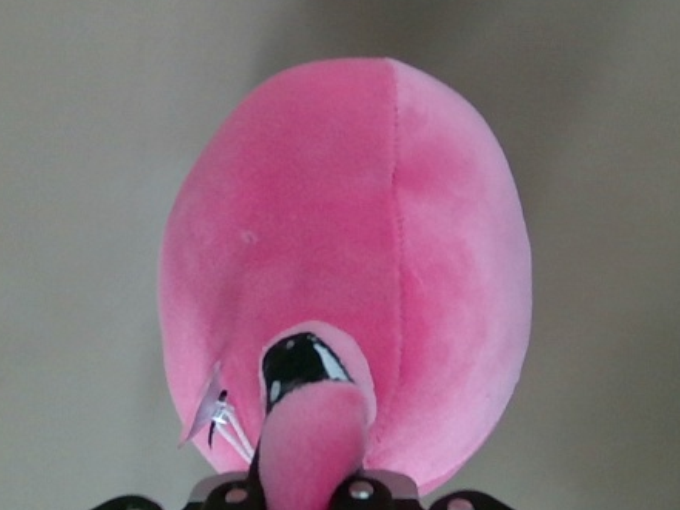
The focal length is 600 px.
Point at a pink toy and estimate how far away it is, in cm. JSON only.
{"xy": [346, 253], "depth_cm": 16.4}
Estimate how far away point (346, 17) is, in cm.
39.4
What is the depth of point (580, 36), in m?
0.409
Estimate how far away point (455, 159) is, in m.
0.187
